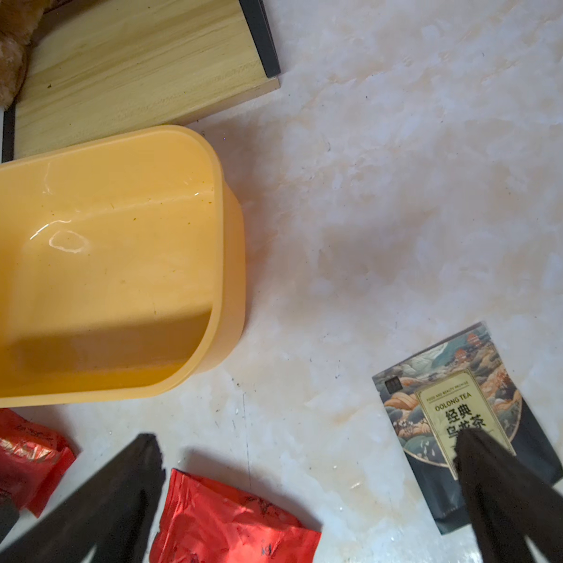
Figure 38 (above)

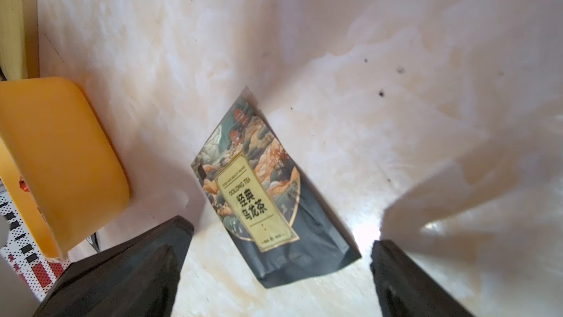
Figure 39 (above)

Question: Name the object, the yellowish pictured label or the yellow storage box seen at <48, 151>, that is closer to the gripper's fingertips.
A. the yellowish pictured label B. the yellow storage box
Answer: A. the yellowish pictured label

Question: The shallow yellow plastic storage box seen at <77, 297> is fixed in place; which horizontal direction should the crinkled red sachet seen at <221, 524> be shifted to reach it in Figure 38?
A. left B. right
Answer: A. left

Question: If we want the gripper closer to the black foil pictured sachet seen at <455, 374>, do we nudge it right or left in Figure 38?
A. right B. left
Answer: A. right

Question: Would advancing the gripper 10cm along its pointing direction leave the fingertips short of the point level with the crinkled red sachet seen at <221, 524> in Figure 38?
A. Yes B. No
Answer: B. No

